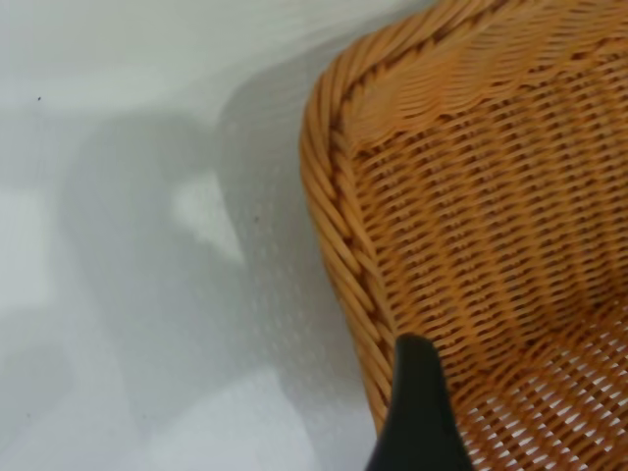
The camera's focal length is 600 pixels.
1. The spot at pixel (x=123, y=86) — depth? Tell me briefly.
Somewhere near 238 mm.
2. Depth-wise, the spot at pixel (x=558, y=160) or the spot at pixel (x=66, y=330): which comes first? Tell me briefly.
Going with the spot at pixel (x=66, y=330).
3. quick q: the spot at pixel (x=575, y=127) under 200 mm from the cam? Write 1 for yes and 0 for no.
0
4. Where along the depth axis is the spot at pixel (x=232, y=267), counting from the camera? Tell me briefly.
Looks like 260 mm.
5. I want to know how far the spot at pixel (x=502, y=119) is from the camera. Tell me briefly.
283 mm or so.
